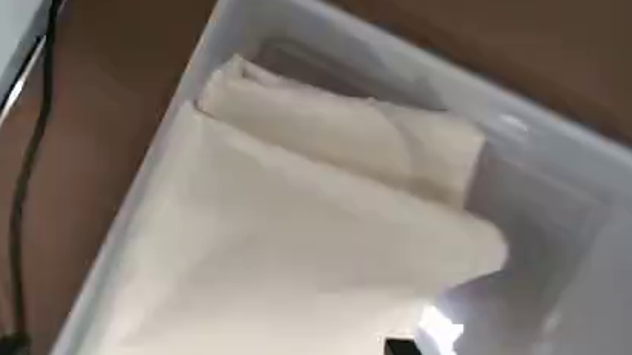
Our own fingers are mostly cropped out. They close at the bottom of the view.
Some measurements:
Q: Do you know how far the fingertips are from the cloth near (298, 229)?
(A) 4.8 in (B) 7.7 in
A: A
